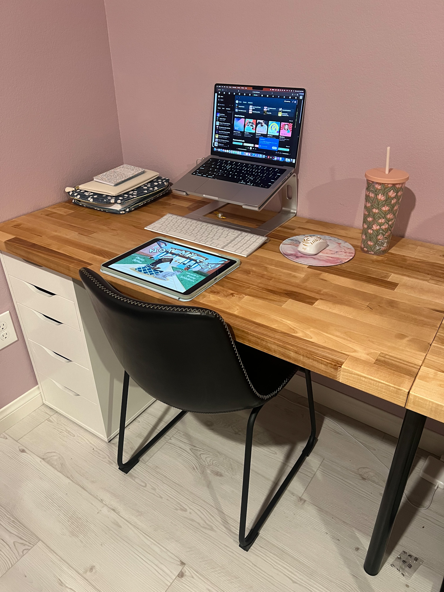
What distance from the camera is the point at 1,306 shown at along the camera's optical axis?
1587 millimetres

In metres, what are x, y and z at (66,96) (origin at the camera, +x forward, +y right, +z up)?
(1.60, -0.56, 0.72)

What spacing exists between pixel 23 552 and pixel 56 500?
0.57ft

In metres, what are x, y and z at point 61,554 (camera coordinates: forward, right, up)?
(1.30, -0.47, -0.76)

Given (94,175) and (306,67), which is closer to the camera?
(306,67)

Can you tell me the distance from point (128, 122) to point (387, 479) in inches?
62.2

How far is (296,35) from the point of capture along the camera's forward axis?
1.31m

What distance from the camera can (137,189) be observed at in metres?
1.65

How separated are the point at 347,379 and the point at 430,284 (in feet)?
1.44

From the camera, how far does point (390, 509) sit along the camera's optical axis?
1.05 meters

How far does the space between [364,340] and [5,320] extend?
1280mm

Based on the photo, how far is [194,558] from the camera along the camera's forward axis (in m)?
1.28

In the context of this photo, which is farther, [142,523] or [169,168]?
[169,168]

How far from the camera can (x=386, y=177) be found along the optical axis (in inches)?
45.3

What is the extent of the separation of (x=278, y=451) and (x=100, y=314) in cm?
89

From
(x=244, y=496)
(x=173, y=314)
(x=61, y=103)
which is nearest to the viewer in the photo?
(x=173, y=314)

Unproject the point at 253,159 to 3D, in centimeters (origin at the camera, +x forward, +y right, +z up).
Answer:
(149, 10, 46)

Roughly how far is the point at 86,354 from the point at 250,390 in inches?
25.6

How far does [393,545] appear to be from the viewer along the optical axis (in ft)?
4.30

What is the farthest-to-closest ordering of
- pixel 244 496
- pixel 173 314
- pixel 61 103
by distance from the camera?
pixel 61 103, pixel 244 496, pixel 173 314

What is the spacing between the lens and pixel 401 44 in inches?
46.2

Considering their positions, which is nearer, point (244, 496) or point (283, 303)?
point (283, 303)

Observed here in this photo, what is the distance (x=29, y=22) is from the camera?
1.43 meters
